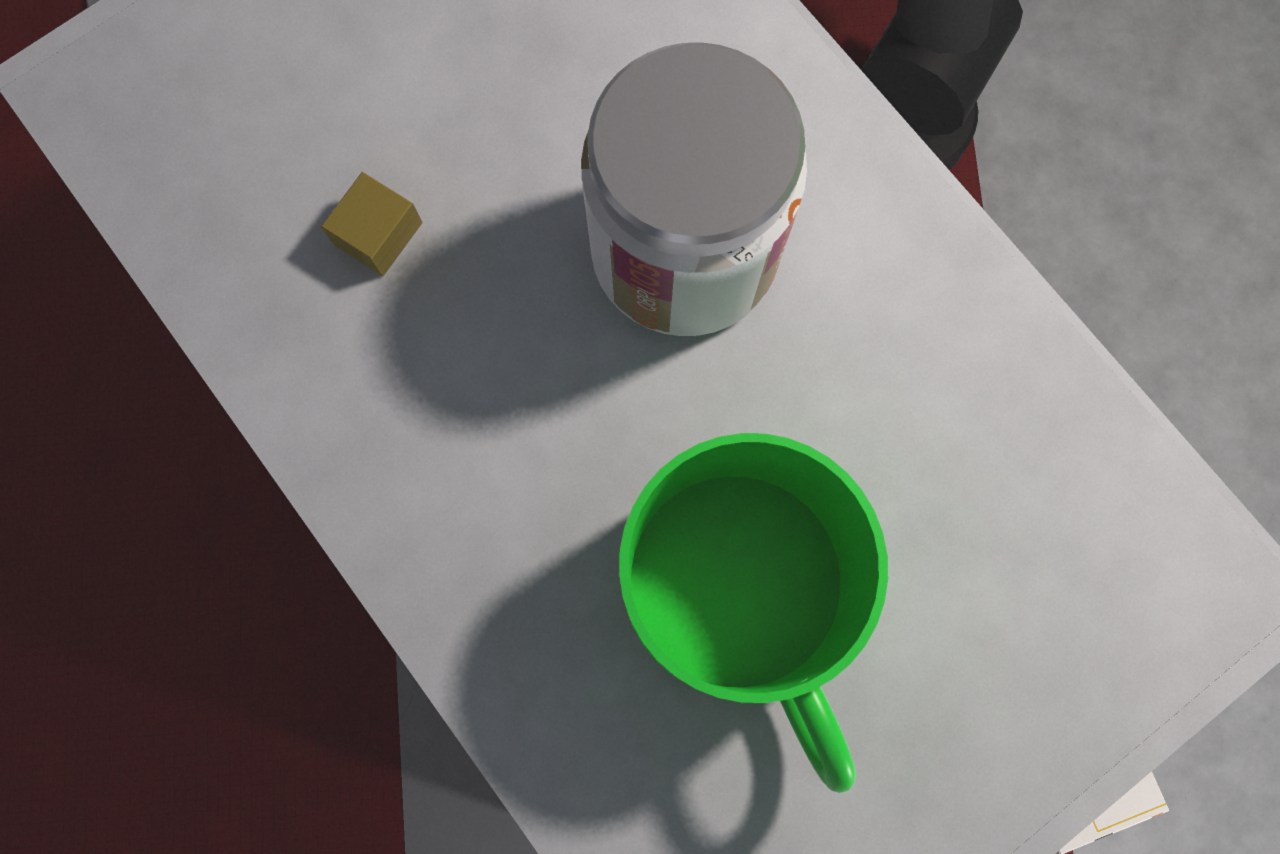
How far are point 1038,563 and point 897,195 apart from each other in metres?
0.159

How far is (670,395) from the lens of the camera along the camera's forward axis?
0.447 m

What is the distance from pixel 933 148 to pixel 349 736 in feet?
2.239

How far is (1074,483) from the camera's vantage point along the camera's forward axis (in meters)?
0.440

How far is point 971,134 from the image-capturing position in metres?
0.957

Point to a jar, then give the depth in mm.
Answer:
(691, 186), 358 mm

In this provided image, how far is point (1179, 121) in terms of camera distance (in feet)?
5.433

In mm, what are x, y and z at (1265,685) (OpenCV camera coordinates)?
(831, 344, 1492)

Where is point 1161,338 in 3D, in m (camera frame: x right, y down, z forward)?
(0.738, -0.125, 1.589)

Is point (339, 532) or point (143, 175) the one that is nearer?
point (339, 532)

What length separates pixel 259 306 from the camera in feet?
1.494

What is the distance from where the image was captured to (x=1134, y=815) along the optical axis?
0.691 metres

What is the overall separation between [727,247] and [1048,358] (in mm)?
164

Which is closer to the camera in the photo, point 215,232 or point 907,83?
point 215,232

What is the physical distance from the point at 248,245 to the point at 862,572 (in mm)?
278

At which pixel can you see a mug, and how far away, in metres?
(758, 579), 0.429 metres

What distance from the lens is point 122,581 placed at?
3.004 ft

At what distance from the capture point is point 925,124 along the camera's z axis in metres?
0.882

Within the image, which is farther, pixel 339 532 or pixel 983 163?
pixel 983 163
